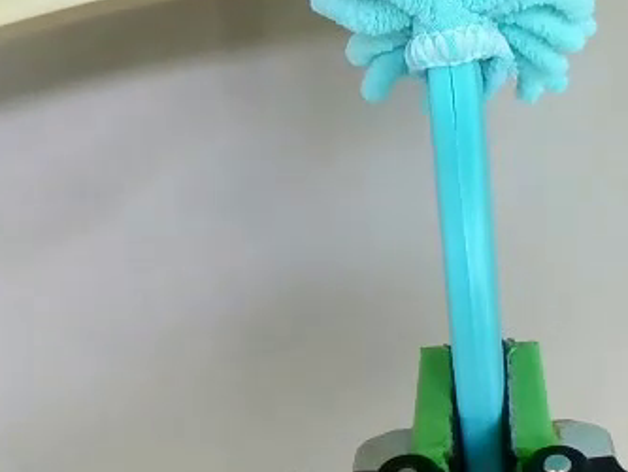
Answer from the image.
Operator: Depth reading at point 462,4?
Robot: 4.5 inches
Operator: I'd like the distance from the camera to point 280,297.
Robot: 13.7 inches
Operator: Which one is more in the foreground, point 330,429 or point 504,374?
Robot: point 504,374
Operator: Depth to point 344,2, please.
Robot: 4.8 inches
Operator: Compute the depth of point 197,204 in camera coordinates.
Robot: 13.5 inches
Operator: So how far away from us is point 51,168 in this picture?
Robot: 13.3 inches
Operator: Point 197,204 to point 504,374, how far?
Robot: 9.6 inches
